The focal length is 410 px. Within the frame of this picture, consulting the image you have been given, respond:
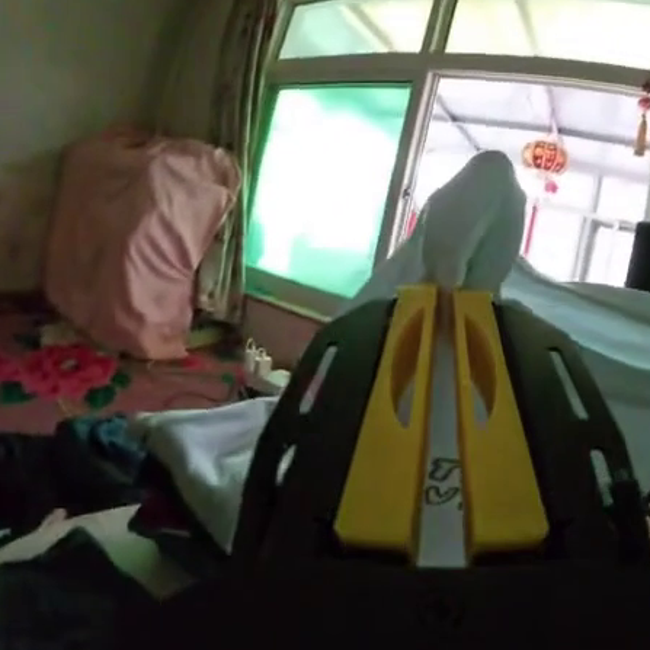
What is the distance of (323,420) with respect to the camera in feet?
0.275

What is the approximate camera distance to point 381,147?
152.6 centimetres

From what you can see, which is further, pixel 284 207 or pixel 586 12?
pixel 284 207

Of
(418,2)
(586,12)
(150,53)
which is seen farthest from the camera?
(150,53)

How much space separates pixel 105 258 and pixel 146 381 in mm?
529

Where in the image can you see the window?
(468, 137)

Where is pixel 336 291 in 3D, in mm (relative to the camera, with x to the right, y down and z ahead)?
(45, -136, 1686)

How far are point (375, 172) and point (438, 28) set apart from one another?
63.5 cm

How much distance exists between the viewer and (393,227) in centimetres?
149.2

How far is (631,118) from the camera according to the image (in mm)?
1003

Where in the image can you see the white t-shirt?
(628, 348)

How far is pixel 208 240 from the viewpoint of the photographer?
170.2cm

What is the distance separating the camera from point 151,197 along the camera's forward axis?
148.5cm

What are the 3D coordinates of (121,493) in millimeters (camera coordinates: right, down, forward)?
(-425, 333, 766)

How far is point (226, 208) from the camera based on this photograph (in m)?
1.716

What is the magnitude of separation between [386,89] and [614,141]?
0.924 metres

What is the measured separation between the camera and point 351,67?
4.981ft

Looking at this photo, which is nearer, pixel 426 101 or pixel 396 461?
pixel 396 461

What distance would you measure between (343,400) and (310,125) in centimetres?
184.7

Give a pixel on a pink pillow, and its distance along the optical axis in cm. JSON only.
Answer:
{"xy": [127, 239], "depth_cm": 147.5}
